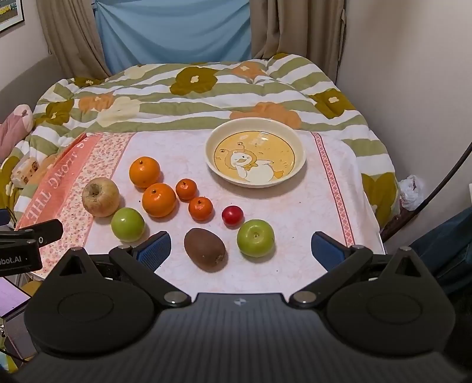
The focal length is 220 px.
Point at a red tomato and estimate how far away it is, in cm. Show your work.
Position in the image: (232, 215)
Endpoints: (221, 216), (244, 216)
Size in pixels = 244 - 221 = 23 px
Physical size ≈ 3.5 cm
Distance from the camera = focal length × physical size / size in pixels = 220 × 3.5 / 23 = 33.5 cm
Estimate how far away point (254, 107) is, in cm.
89.7
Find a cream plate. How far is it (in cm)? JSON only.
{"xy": [255, 151], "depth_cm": 45.0}
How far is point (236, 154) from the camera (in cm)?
44.6
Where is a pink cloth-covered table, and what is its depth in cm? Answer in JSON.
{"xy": [295, 206], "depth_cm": 36.8}
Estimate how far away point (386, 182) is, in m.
0.620
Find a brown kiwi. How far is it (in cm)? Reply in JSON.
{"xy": [205, 249], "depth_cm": 28.4}
